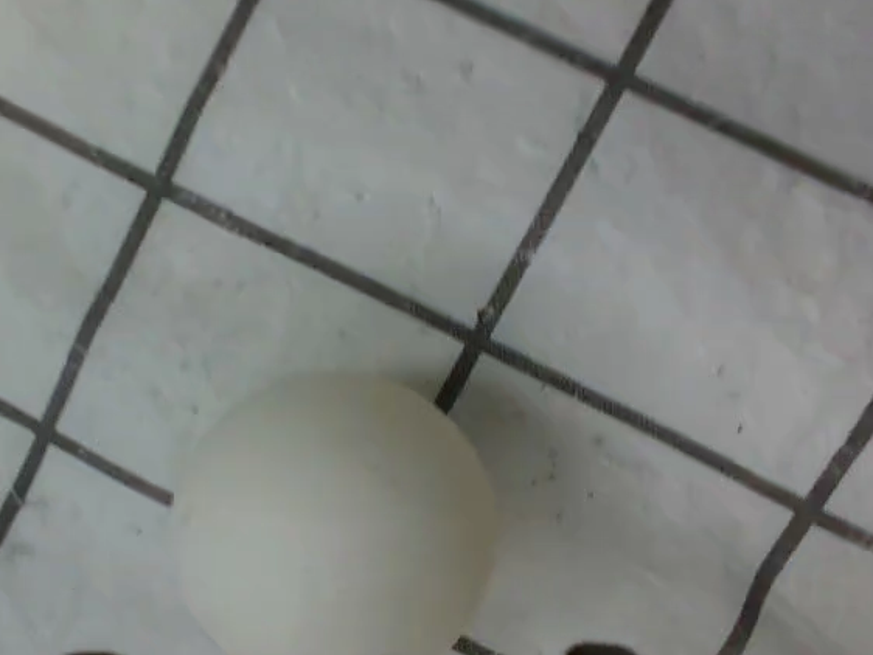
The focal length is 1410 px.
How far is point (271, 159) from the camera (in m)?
0.199
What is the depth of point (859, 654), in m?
0.192
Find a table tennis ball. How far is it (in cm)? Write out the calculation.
Position in the image: (333, 506)
Opposite edges: (174, 533), (494, 533)
Span in the image = 494 - 174 = 320 px
Physical span ≈ 4.0 cm
Depth = focal length · physical span / span in the image = 1410 · 4.0 / 320 = 17.6 cm
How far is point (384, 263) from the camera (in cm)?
19.8
